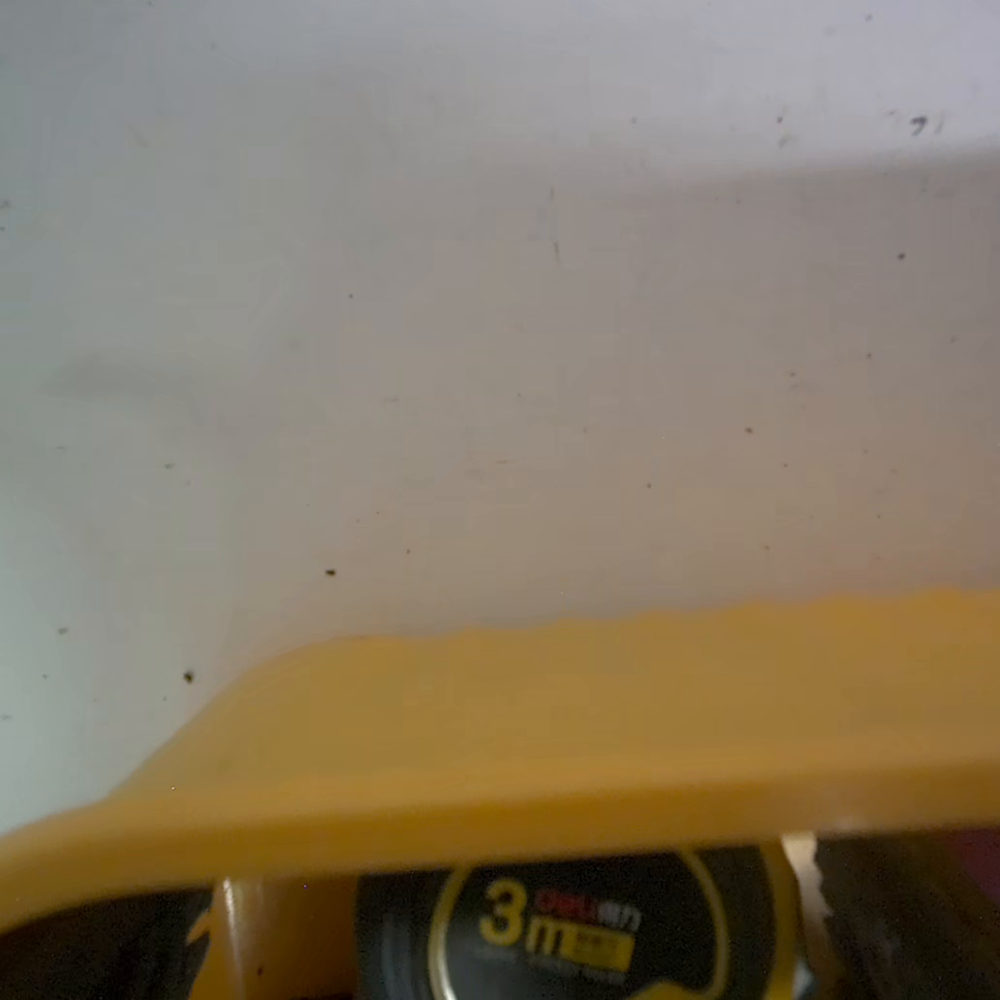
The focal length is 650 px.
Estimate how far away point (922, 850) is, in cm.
7.8
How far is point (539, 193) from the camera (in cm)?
10.6
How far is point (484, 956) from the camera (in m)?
0.084
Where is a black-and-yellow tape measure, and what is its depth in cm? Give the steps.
Position in the image: (646, 940)
Edge pixels: (359, 938), (796, 938)
Apparent size = 796 − 359 = 437 px
Physical size ≈ 5.7 cm
Distance = focal length × physical size ÷ apparent size = 650 × 5.7 ÷ 437 = 8.5 cm
